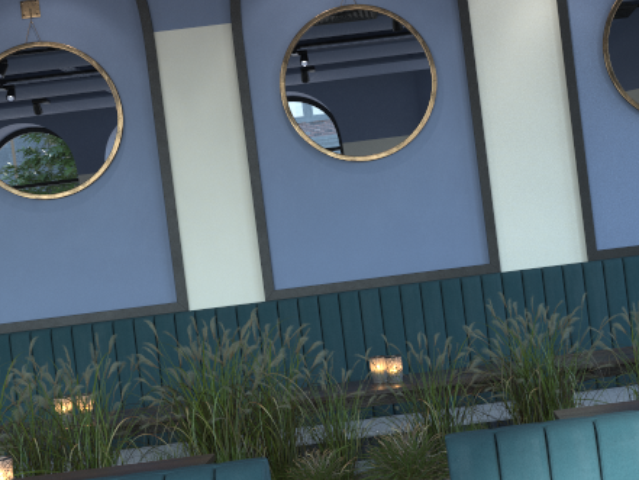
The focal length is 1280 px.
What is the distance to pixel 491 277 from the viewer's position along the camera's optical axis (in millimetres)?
6934

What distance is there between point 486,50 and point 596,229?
1.16 m

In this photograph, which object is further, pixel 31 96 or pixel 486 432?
pixel 31 96

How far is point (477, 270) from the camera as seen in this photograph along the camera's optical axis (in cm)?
699

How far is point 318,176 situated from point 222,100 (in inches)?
26.1

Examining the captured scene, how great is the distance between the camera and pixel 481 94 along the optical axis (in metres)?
7.01

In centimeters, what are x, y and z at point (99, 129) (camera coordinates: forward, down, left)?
(716, -60, 119)

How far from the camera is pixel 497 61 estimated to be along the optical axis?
276 inches

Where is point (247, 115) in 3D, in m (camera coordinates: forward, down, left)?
(7.08, -0.68, 0.39)

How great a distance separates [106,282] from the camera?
7.17m

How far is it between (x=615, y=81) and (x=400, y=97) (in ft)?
3.87

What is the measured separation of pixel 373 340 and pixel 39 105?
7.26ft

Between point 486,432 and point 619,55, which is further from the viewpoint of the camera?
point 619,55

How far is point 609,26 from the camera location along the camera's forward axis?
692 cm

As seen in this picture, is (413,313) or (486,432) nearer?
(486,432)

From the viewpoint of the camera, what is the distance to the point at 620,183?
6951 mm

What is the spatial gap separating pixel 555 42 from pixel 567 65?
15cm

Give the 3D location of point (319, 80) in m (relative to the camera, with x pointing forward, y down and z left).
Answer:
(7.06, -0.87, 0.00)

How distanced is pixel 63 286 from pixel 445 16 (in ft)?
8.38

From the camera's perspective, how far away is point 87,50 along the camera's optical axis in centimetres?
717

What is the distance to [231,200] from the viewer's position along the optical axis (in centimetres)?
712
